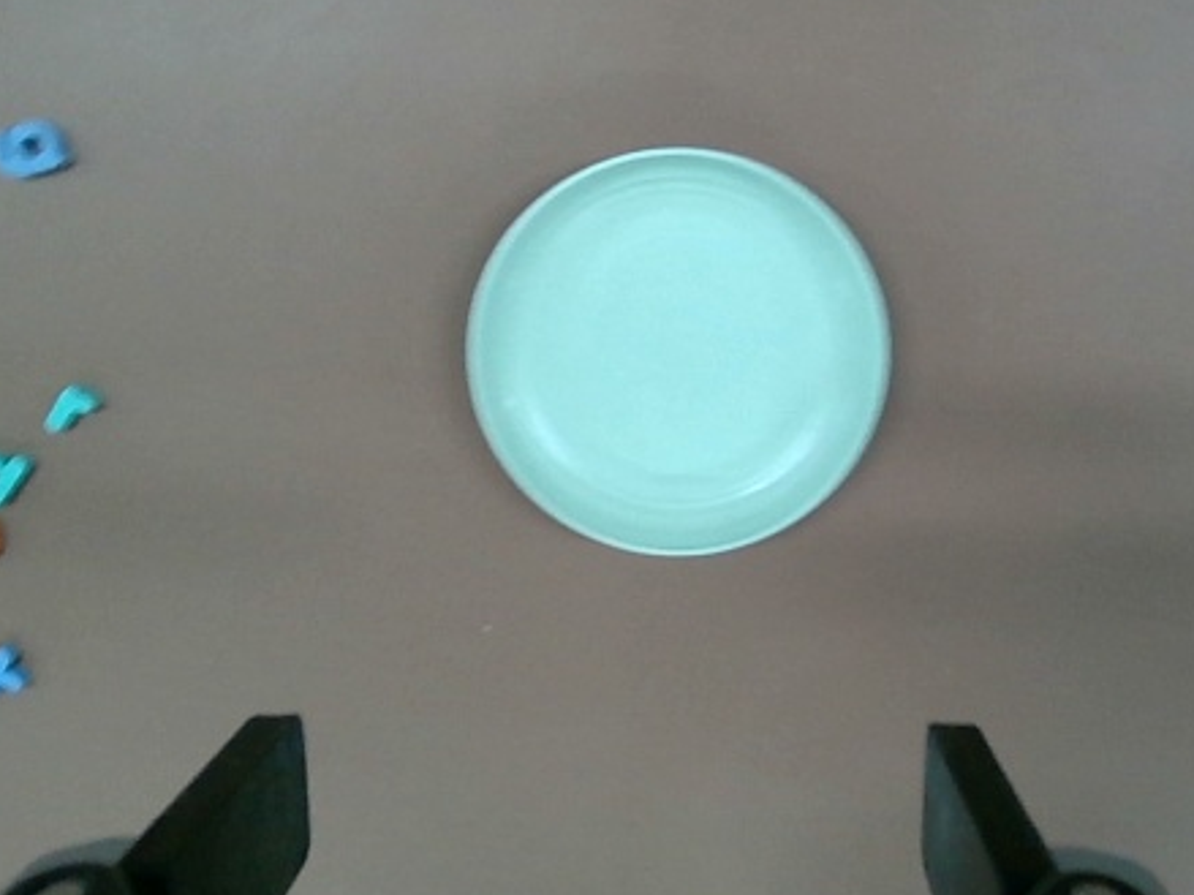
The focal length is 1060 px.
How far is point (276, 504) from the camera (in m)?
0.55
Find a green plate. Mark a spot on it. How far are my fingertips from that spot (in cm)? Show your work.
Where the fingertips would meet: pixel (625, 746), depth: about 16.4 cm
Green plate: pixel (678, 338), depth: about 52.1 cm
Ahead = object depth - fingertip depth = 52.1 - 16.4 = 35.7 cm
Right of the fingertips: about 0.3 cm
Down from the fingertips: about -7.2 cm
Distance = sqrt(ahead^2 + right^2 + down^2) = sqrt(35.7^2 + 0.3^2 + (-7.2)^2) = 36.4 cm
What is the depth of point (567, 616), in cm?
55.7
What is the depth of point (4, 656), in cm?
55.8
